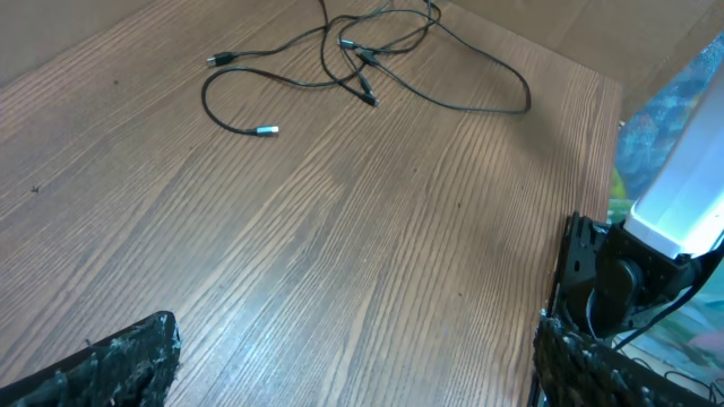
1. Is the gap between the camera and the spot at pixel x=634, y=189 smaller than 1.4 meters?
Yep.
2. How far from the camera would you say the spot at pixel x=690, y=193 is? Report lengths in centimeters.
28.7 centimeters.
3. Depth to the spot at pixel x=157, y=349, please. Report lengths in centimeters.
8.4 centimeters.
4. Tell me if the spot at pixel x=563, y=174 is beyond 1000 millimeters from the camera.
Nope.
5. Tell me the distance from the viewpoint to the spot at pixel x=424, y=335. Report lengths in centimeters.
41.1 centimeters.
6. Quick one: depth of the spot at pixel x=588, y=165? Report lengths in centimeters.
60.3 centimeters.
